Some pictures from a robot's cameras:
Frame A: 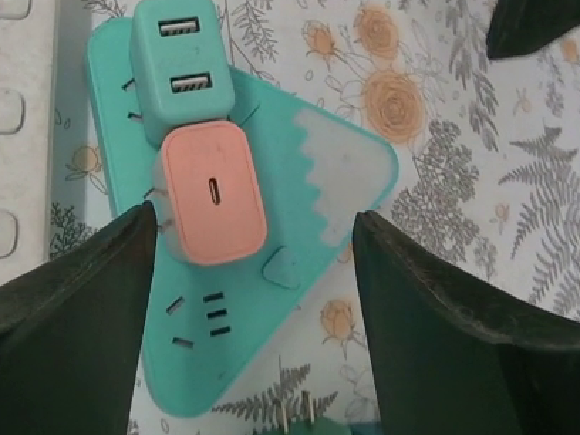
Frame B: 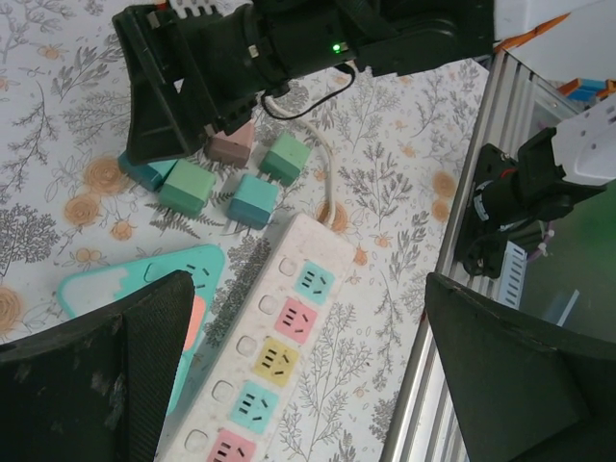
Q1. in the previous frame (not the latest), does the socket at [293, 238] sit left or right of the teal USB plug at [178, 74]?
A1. Right.

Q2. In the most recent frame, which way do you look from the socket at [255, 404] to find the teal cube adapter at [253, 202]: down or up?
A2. Up.

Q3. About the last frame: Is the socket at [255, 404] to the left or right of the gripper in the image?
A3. Left.

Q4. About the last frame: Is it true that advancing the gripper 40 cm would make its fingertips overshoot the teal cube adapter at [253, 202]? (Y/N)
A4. Y.

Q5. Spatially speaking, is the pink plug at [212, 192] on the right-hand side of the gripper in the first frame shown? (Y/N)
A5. N.

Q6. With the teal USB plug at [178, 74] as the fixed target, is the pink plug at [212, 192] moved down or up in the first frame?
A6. Up.

